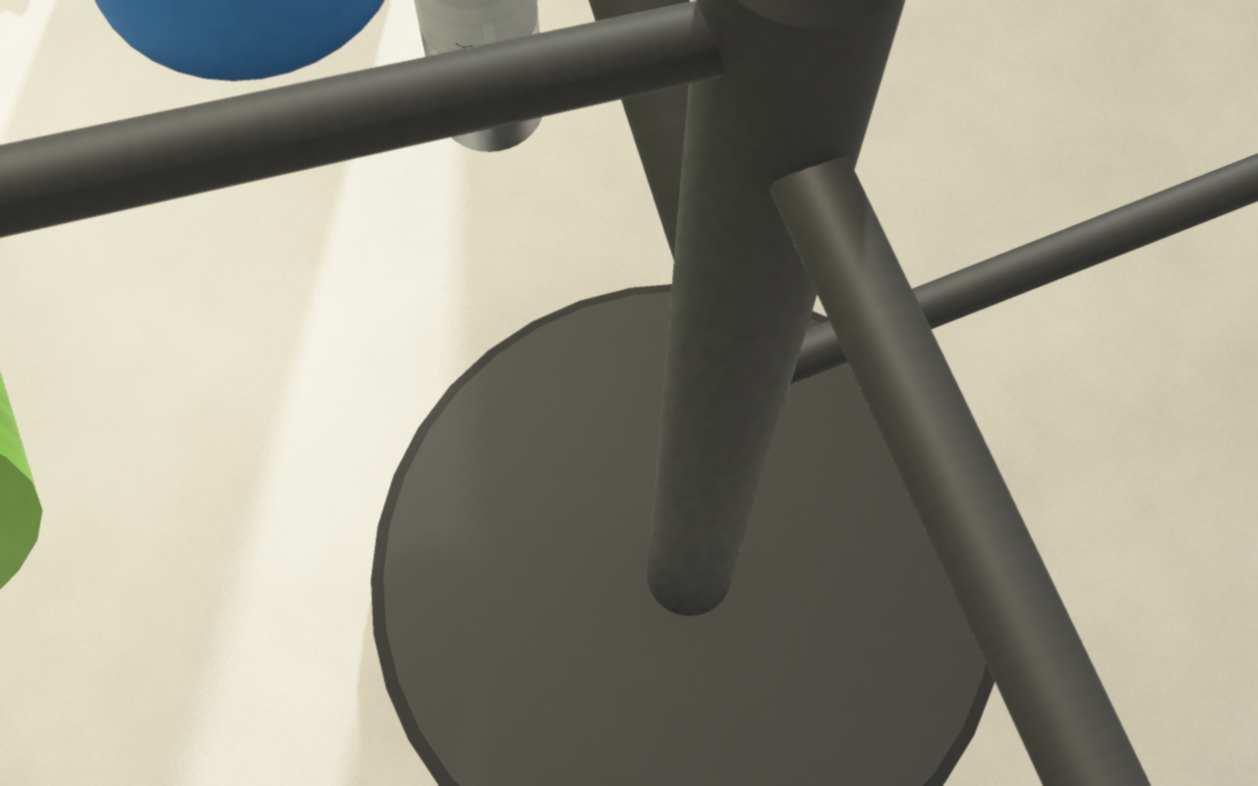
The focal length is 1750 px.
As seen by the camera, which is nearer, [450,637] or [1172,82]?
[450,637]

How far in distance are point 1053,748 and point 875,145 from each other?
0.905 ft

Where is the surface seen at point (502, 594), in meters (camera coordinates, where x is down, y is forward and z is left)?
(0.041, 0.352, 0.025)

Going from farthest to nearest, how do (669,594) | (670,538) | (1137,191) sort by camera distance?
(1137,191) > (669,594) > (670,538)

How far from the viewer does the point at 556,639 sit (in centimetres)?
35.0

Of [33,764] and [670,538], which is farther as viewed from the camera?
[33,764]

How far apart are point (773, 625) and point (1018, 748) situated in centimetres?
5.7

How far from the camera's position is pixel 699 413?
22.9 cm

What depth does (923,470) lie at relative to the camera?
0.148m

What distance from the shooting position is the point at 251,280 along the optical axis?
1.275 feet

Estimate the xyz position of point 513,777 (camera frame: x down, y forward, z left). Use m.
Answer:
(0.075, 0.341, 0.023)

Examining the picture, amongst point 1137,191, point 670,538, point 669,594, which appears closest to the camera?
point 670,538

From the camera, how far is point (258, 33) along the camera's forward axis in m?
0.387

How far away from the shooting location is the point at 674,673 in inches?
13.69

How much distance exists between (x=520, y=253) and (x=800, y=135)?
243 millimetres

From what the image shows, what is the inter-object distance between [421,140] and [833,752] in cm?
23.1

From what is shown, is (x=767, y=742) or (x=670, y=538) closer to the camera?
(x=670, y=538)

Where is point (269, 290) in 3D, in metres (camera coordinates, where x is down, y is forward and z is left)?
(-0.023, 0.388, 0.080)

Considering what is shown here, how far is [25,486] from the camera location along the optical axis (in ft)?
0.611

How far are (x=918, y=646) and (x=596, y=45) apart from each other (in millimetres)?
232

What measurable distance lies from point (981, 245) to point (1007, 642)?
26.1 cm

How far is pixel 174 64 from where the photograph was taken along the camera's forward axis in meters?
0.401

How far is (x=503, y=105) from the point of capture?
138 mm
